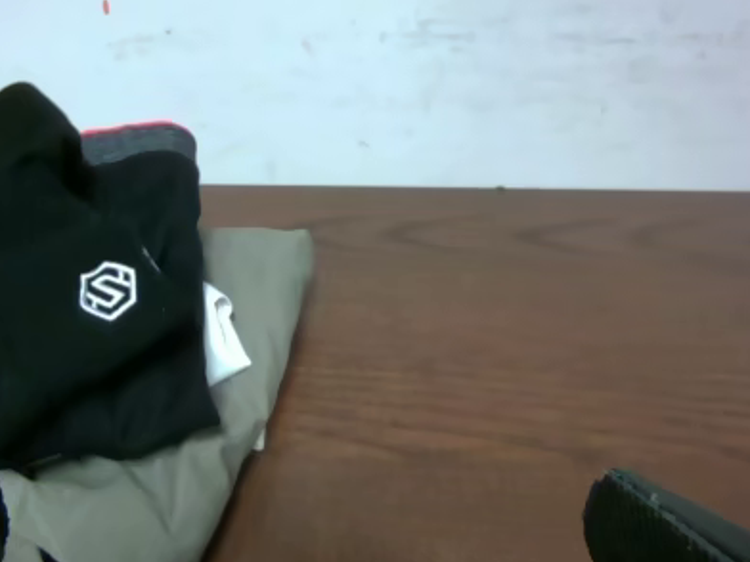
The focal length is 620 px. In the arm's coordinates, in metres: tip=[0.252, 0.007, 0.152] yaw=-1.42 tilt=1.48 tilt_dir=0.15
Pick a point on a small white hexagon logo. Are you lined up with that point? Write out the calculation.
Small white hexagon logo: at (110, 283)
Going straight down, the gripper lands: below the image
Gap right in the image: about -0.071 m
Gap up in the image: about 0.137 m
Image right, in the arm's axes = (cos(yaw), sin(yaw)) = (cos(-1.42), sin(-1.42)) = (0.150, -0.989)
Image up, in the arm's axes = (-sin(yaw), cos(yaw)) = (0.989, 0.150)
Move = gap right * image right + gap up * image up = -0.071 * (0.150, -0.989) + 0.137 * (0.989, 0.150) = (0.125, 0.091) m
Target = tip + move = (0.252, 0.007) + (0.125, 0.091) = (0.377, 0.098) m
Distance to move = sqrt(0.125^2 + 0.091^2) = 0.155 m
Lined up (within 0.02 m)? 0.155 >= 0.02, so no
